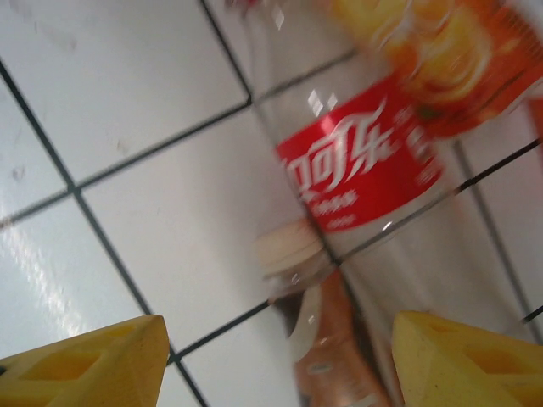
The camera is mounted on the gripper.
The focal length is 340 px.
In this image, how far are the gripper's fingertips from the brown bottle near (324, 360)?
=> Distance is 2.5 inches.
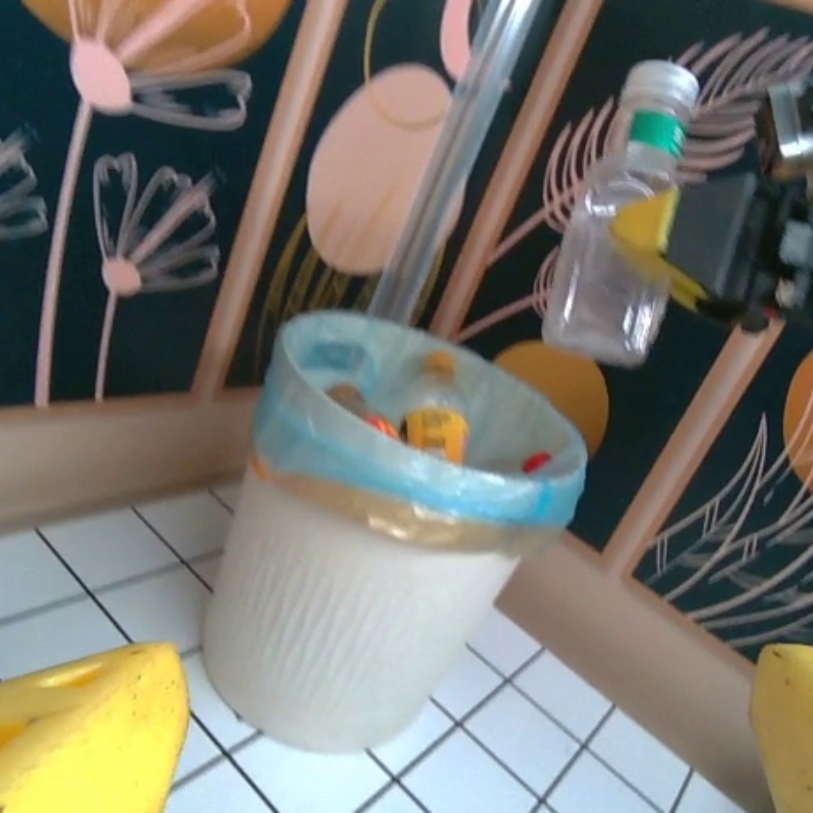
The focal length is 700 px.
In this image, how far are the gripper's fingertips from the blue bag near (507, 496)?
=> Distance is 14.7 inches.
